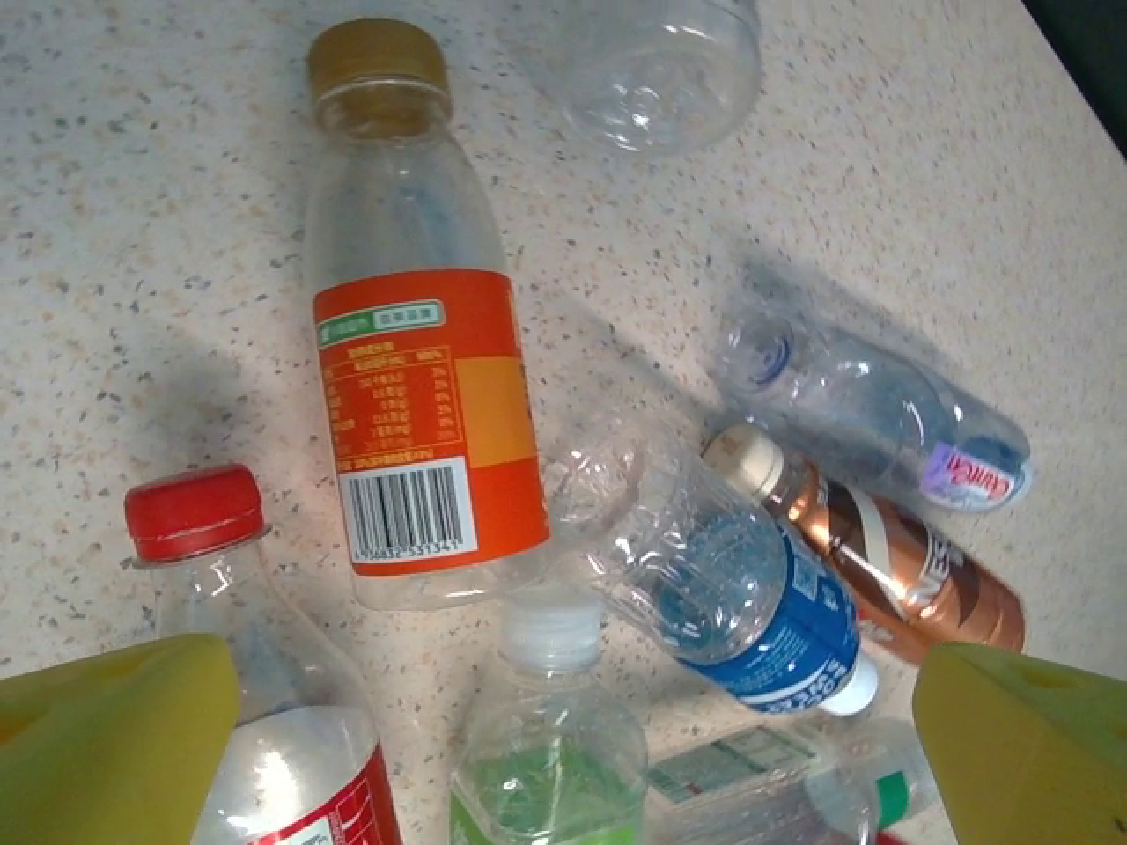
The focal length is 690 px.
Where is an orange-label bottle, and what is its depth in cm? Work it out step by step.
Pixel: (423, 423)
Endpoints: (406, 271), (452, 565)
Size in pixels = sqrt((452 - 406)^2 + (565 - 271)^2) = 298 px
Actual size ≈ 7.4 cm
Distance from the camera = focal length * actual size / size in pixels = 690 * 7.4 / 298 = 17.1 cm
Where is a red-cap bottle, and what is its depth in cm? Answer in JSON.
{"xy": [198, 516], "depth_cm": 16.0}
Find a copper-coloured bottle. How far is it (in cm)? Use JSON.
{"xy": [890, 573], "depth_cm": 27.3}
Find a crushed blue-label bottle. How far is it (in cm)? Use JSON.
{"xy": [758, 608], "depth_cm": 22.6}
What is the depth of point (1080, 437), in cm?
44.1
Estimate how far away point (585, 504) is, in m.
0.217
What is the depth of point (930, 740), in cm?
9.0
